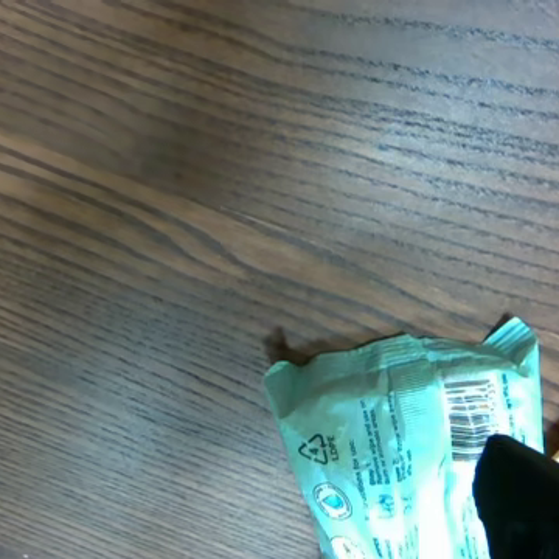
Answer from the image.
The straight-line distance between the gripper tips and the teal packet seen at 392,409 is 72 millimetres.
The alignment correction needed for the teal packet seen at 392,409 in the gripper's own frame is 50 millimetres to the right and 26 millimetres down.
